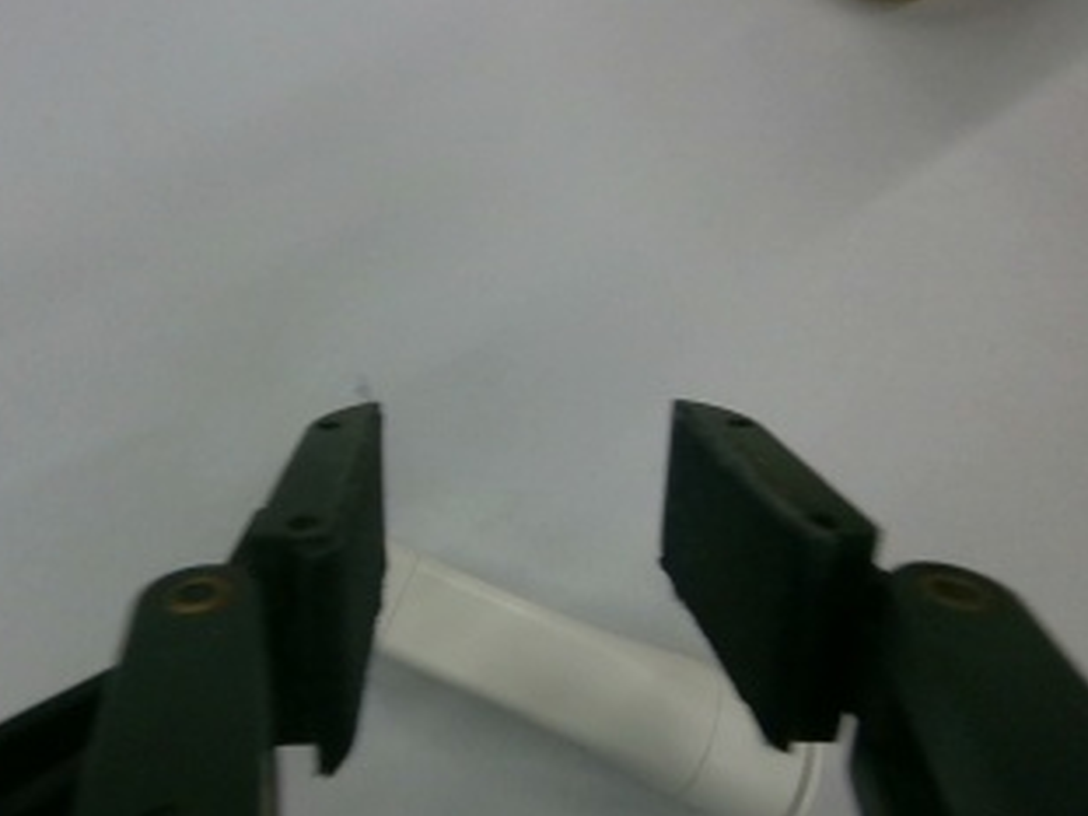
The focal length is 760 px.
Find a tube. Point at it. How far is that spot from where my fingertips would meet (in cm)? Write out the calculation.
Where the fingertips would meet: at (529, 460), depth ≈ 11.4 cm
Tube: at (564, 663), depth ≈ 13.6 cm
Ahead = object depth - fingertip depth = 13.6 - 11.4 = 2.2 cm
Right of the fingertips ≈ 0.8 cm
Down from the fingertips ≈ 3.8 cm
Distance = √(ahead² + right² + down²) = √(2.2² + 0.8² + 3.8²) = 4.5 cm
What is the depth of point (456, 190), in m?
0.182
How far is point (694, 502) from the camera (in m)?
0.094
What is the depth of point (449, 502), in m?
0.163
